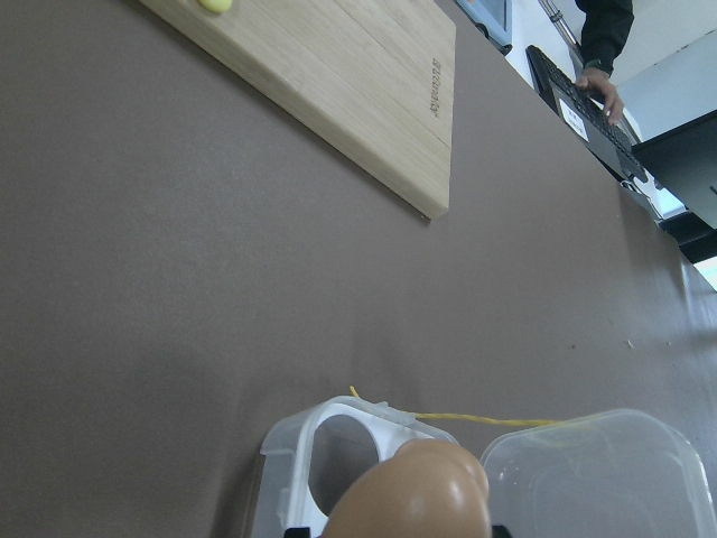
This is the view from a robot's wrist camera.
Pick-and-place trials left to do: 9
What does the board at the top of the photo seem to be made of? It seems to be made of light-coloured wood or bamboo.
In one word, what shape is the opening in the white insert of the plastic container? Round
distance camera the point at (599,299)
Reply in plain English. Along the camera's viewing axis, the point at (599,299) is 56.4 cm out.
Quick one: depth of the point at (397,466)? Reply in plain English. The point at (397,466) is at a depth of 15.4 cm.
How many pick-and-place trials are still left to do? 9 trials
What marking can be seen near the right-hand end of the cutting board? Small dark lettering
